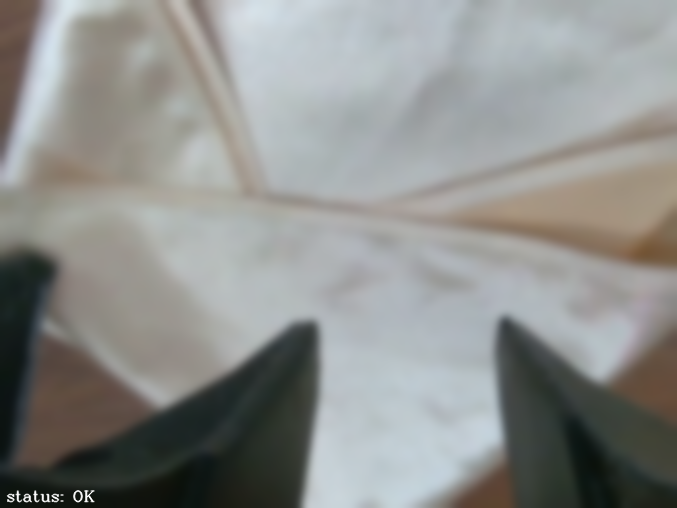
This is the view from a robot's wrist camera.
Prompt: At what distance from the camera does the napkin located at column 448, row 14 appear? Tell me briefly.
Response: Around 8.1 inches.

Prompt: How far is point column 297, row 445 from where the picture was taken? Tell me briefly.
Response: Estimated at 4.9 inches.

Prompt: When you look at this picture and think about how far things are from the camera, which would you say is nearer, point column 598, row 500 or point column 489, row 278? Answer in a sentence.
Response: Point column 598, row 500 is closer to the camera.

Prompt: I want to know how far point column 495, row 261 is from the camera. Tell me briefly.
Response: 9.1 inches.

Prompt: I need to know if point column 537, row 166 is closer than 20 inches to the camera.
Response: Yes.

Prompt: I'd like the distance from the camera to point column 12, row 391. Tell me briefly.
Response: Maybe 9.0 inches.

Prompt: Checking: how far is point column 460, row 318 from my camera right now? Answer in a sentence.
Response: I'd say 9.6 inches.

